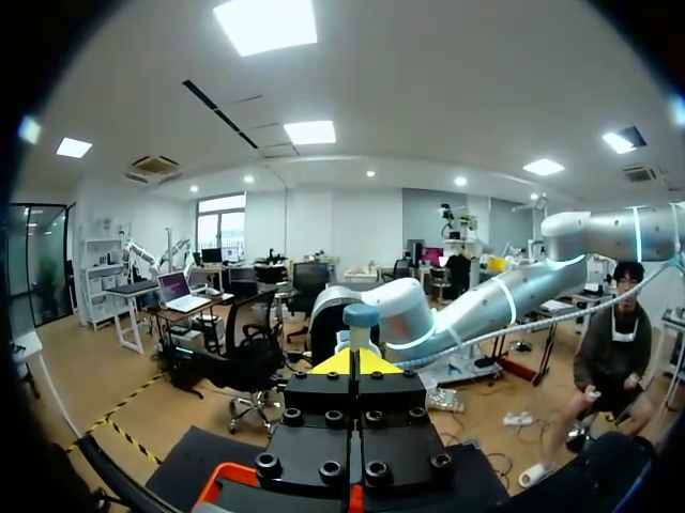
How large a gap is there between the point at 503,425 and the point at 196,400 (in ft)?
7.605

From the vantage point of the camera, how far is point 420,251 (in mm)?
4885

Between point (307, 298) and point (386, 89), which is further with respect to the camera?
point (307, 298)

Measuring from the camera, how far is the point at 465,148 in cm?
266.4

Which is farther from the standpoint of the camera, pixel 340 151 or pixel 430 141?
pixel 340 151

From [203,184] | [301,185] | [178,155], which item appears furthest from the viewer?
[301,185]

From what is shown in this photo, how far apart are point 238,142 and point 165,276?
2087 millimetres

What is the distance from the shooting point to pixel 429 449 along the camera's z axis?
55 mm

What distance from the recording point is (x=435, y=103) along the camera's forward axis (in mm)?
1721

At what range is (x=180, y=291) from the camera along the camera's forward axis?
4.988 feet

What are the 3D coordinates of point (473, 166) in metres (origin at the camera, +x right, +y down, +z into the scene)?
(2.079, -1.751, 3.259)

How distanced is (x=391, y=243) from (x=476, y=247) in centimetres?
331.4

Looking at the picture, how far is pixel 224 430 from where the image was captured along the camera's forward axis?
1.043 metres

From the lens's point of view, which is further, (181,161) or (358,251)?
(358,251)

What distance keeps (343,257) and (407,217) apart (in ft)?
5.621

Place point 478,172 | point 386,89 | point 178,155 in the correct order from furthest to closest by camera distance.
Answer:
point 478,172, point 178,155, point 386,89

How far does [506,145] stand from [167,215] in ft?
22.317

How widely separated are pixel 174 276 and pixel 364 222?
13.107ft

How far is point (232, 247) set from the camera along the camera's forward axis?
4843mm

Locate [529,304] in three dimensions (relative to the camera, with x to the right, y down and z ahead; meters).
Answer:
(0.332, 0.070, 0.331)

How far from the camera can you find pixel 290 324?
312.0 centimetres

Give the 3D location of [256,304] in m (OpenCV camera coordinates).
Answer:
(-0.517, 0.197, 1.124)

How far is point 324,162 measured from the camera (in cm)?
334.6
